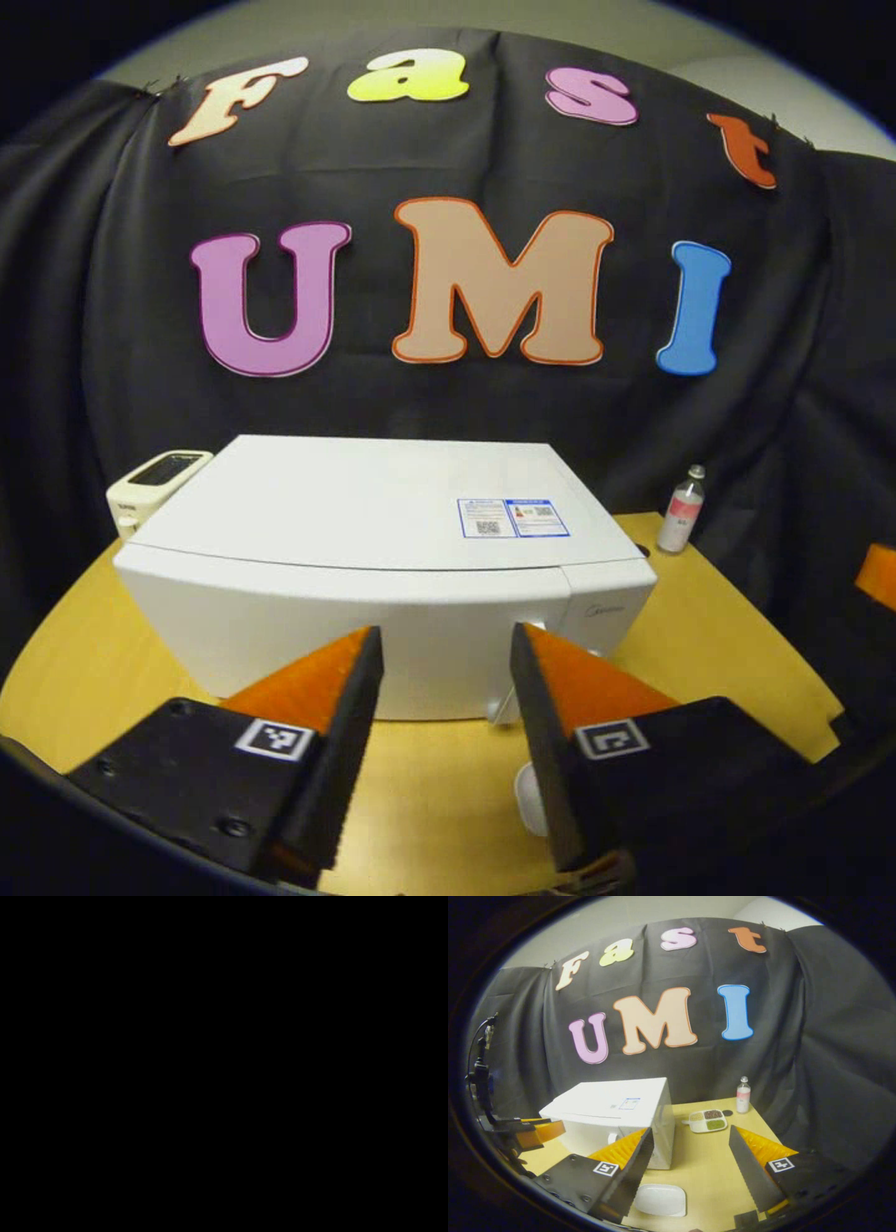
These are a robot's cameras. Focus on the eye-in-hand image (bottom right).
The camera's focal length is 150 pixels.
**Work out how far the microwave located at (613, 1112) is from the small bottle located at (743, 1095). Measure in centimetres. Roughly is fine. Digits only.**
49

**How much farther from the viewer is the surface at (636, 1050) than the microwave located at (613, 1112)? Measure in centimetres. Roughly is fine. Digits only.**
38

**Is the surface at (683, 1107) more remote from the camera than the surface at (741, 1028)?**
yes

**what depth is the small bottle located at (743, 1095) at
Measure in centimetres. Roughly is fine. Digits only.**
56

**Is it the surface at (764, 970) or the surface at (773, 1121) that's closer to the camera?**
surface at (764, 970)

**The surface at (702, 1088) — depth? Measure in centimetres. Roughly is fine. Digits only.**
75

